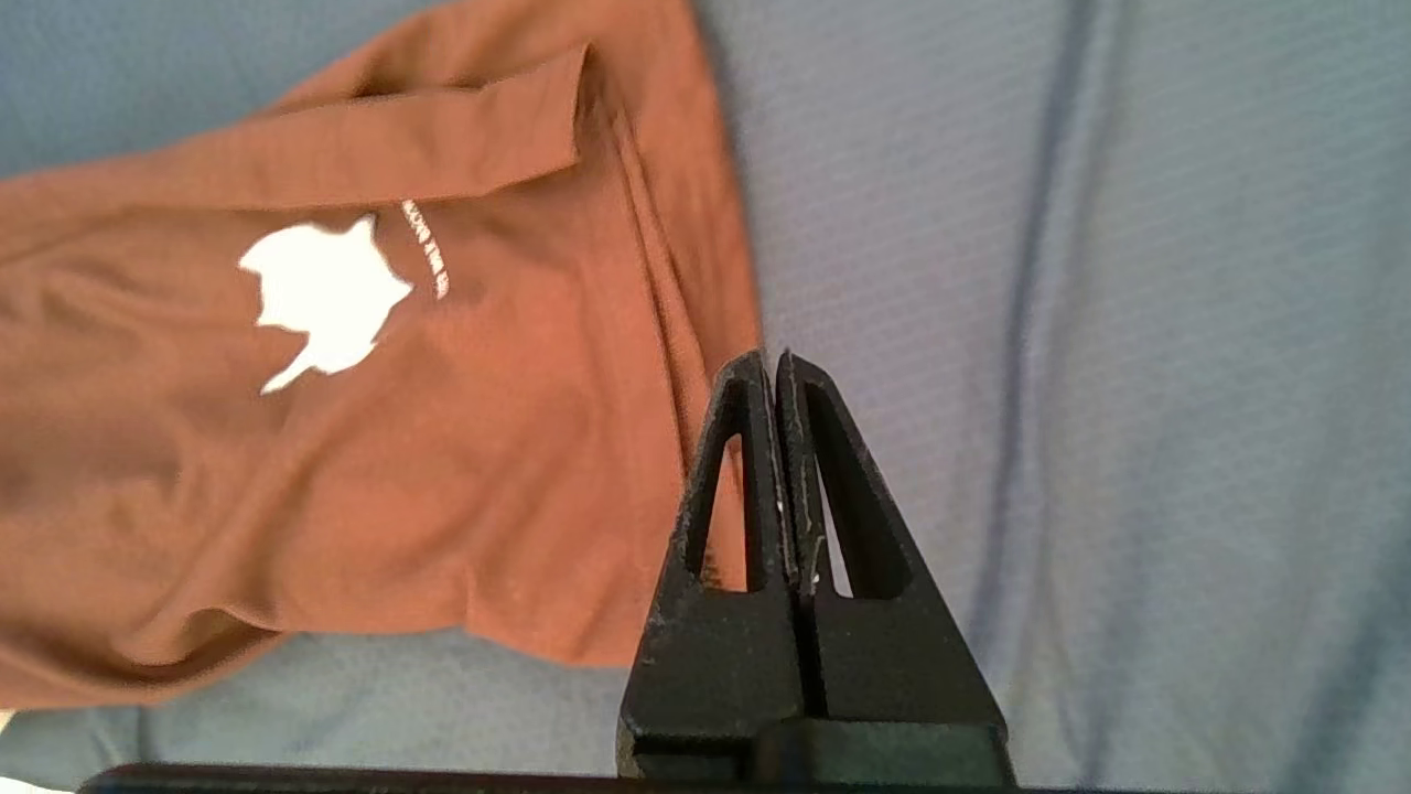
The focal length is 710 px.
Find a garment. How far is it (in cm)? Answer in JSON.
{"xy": [379, 312], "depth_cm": 29.3}
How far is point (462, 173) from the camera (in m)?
0.276
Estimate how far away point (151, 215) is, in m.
0.302
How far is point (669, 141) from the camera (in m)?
0.274
